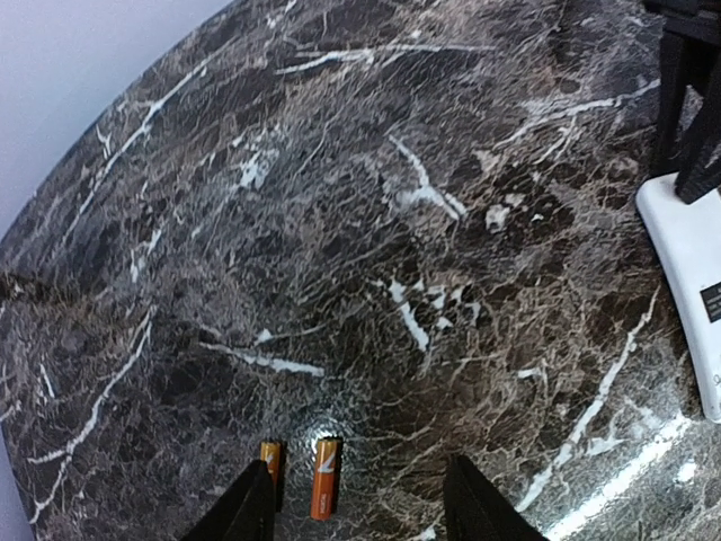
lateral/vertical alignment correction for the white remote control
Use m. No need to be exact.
right by 0.17 m and up by 0.05 m
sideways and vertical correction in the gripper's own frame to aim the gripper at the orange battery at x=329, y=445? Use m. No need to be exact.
left by 0.01 m and down by 0.06 m
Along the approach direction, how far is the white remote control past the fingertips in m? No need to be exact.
0.08 m
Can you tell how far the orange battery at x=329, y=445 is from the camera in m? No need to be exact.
0.18 m
